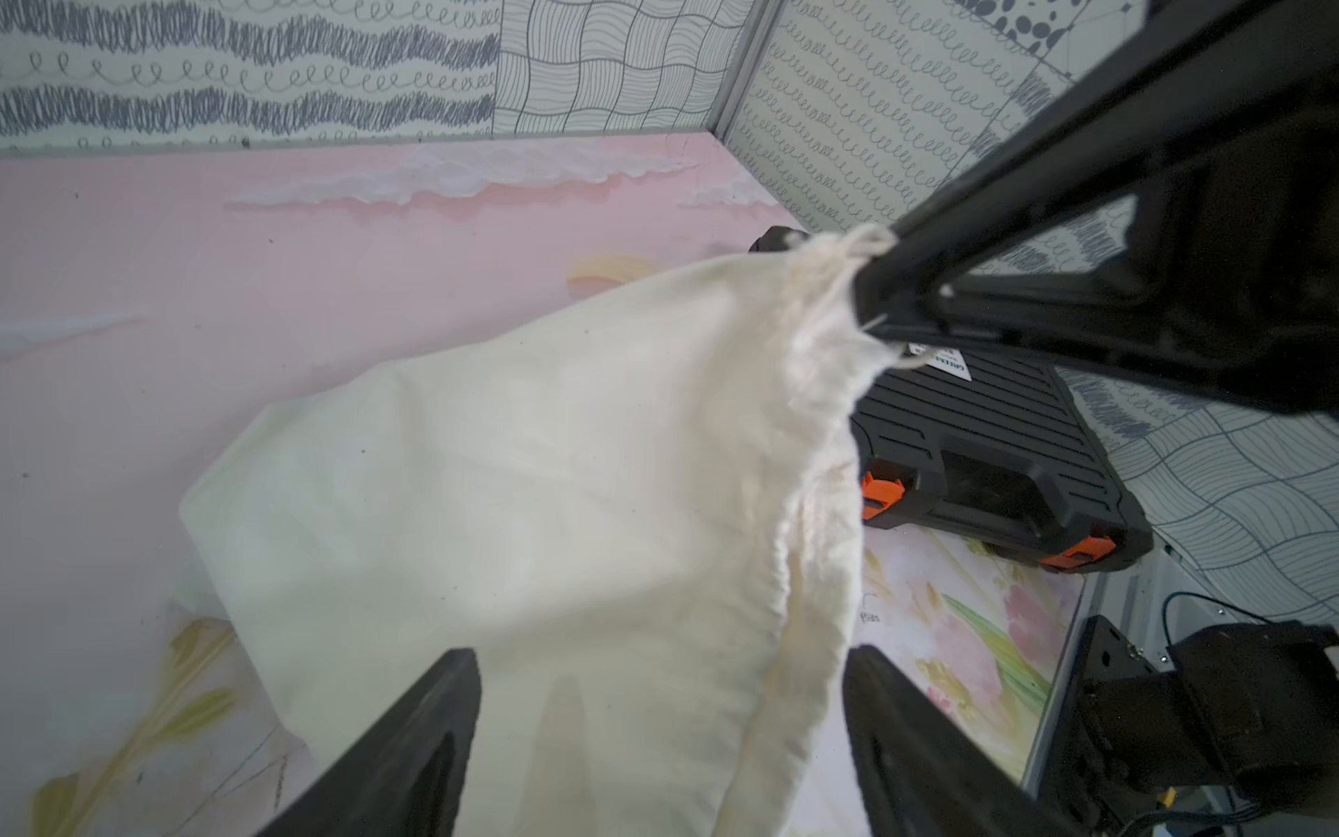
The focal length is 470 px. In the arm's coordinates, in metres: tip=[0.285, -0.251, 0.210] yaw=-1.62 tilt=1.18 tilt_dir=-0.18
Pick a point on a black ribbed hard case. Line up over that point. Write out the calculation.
Black ribbed hard case: at (999, 448)
Going straight down, the gripper lands at: (541, 763)
Error right in the picture ≈ 0.345 m
Error up in the picture ≈ 0.208 m
Picture right, in the arm's axes = (cos(yaw), sin(yaw)) = (cos(-1.62), sin(-1.62)) = (-0.049, -0.999)
Picture up, in the arm's axes = (-sin(yaw), cos(yaw)) = (0.999, -0.049)
Move = error right × picture right + error up × picture up = 0.345 × (-0.049, -0.999) + 0.208 × (0.999, -0.049) = (0.191, -0.355) m
Target = tip + move = (0.285, -0.251) + (0.191, -0.355) = (0.476, -0.606) m
Distance to move = √(0.191² + (-0.355)²) = 0.403 m
Lined up before moving (within 0.02 m)? 0.403 ≥ 0.02, so no
